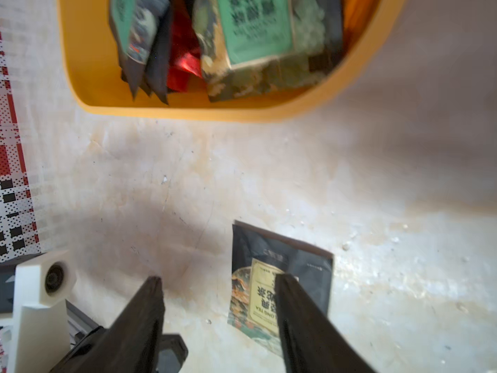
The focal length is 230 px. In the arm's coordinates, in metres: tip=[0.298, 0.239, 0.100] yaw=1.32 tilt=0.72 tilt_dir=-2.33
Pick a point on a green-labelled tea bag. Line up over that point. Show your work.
Green-labelled tea bag: at (267, 23)
Where the gripper would land: (297, 223)
Error right in the picture ≈ -0.005 m
Error up in the picture ≈ 0.112 m
Picture right, in the arm's axes = (cos(yaw), sin(yaw)) = (cos(1.32), sin(1.32)) = (0.248, 0.969)
Picture up, in the arm's axes = (-sin(yaw), cos(yaw)) = (-0.969, 0.248)
Move = error right × picture right + error up × picture up = -0.005 × (0.248, 0.969) + 0.112 × (-0.969, 0.248) = (-0.110, 0.023) m
Target = tip + move = (0.298, 0.239) + (-0.110, 0.023) = (0.188, 0.262) m
Distance to move = √((-0.110)² + 0.023²) = 0.112 m
Already lined up (within 0.02 m)? 0.112 ≥ 0.02, so no
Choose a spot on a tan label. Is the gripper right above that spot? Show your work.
Tan label: at (262, 275)
Where the gripper would land: (297, 223)
Error right in the picture ≈ -0.026 m
Error up in the picture ≈ -0.047 m
Picture right, in the arm's axes = (cos(yaw), sin(yaw)) = (cos(1.32), sin(1.32)) = (0.248, 0.969)
Picture up, in the arm's axes = (-sin(yaw), cos(yaw)) = (-0.969, 0.248)
Move = error right × picture right + error up × picture up = -0.026 × (0.248, 0.969) + (-0.047) × (-0.969, 0.248) = (0.039, -0.037) m
Target = tip + move = (0.298, 0.239) + (0.039, -0.037) = (0.337, 0.202) m
Distance to move = √(0.039² + (-0.037)²) = 0.054 m
Lined up (within 0.02 m)? 0.054 ≥ 0.02, so no
